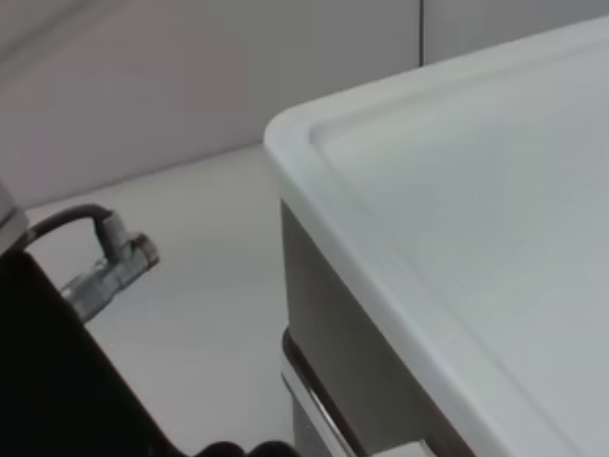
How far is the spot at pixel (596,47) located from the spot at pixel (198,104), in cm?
roughly 40.0 cm
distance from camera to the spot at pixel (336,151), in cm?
roughly 37.8 cm
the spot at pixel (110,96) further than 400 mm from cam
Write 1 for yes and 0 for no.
1
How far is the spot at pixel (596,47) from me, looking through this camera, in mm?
roughly 422 mm
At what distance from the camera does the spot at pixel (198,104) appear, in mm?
roughly 784 mm
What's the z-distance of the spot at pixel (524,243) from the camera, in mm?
roughly 342 mm
